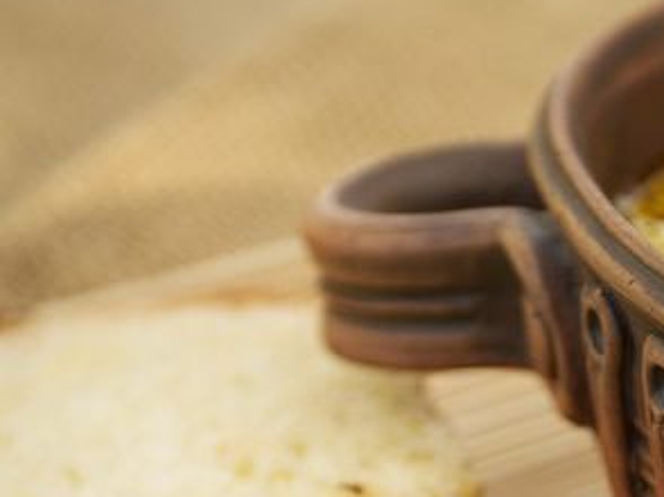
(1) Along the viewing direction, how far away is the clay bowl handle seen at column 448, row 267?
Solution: ~38.7 cm.
